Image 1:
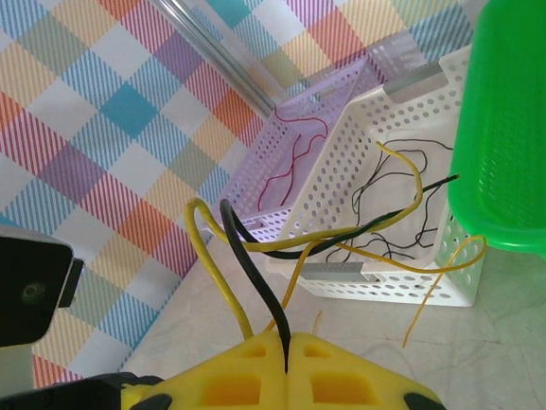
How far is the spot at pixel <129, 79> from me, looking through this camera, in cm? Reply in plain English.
79.2 cm or so.

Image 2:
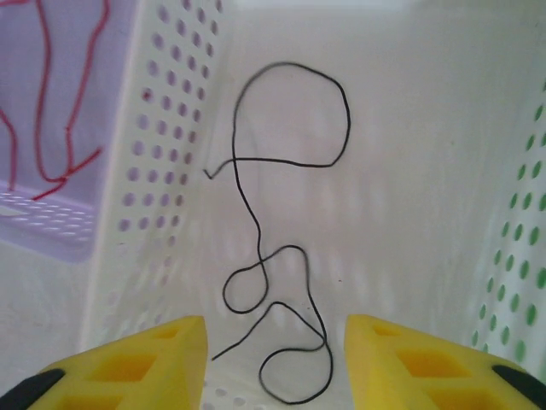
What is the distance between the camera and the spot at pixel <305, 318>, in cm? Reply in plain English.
That's 22.7 cm.

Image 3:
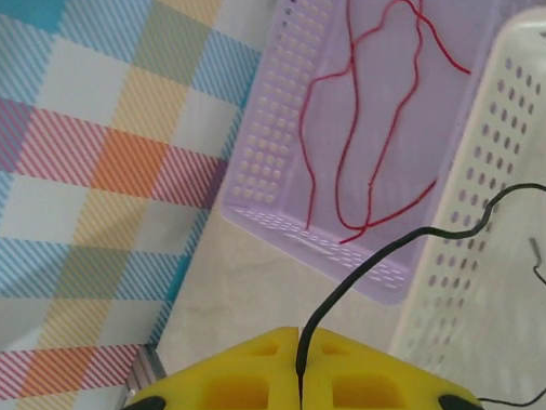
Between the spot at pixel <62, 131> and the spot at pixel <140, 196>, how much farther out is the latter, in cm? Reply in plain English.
by 9.3 cm

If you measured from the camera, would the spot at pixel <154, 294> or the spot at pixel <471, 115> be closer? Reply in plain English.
The spot at pixel <471, 115> sits closer.

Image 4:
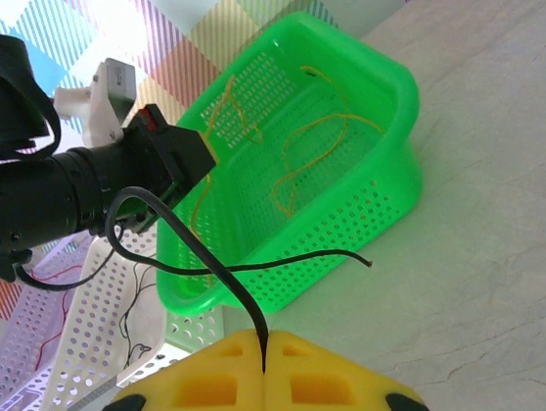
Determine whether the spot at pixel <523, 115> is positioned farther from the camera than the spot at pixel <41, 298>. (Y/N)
N

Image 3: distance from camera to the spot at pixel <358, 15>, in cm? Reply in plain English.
It's 46.2 cm away.

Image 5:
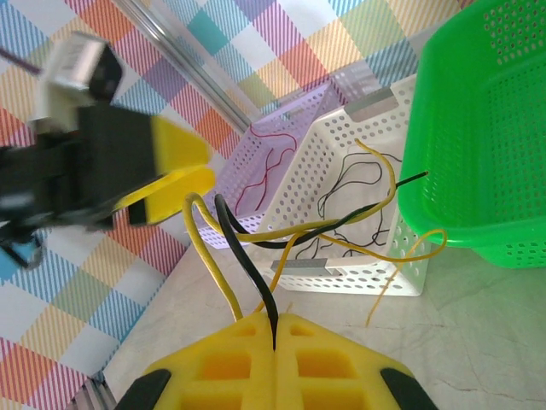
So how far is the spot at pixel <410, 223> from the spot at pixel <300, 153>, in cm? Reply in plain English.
My estimate is 29.1 cm.

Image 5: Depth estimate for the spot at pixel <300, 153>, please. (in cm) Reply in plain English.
Roughly 53.2 cm.

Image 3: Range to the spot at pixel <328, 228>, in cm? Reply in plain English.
44.7 cm.

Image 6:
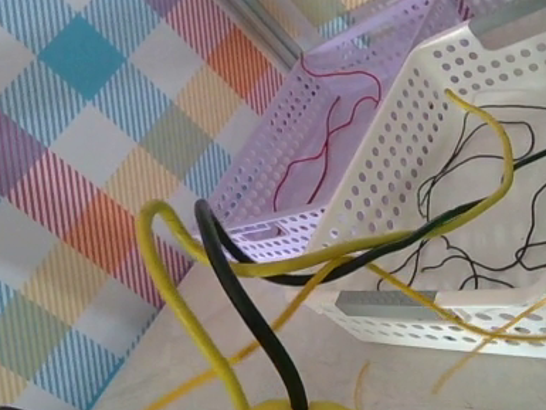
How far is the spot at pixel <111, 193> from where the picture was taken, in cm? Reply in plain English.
80.9 cm from the camera.

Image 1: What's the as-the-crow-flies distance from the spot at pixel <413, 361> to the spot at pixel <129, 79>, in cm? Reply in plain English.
Close to 75.5 cm.

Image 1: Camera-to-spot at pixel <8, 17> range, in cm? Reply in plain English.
68.3 cm.

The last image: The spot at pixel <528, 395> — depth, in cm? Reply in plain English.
That's 31.3 cm.

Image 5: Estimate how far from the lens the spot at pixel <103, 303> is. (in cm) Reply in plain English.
It's 74.5 cm away.

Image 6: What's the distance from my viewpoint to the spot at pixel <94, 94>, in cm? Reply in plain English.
Approximately 80.2 cm.

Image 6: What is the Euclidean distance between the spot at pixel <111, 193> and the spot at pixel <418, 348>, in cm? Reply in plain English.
Straight line: 54.6 cm.

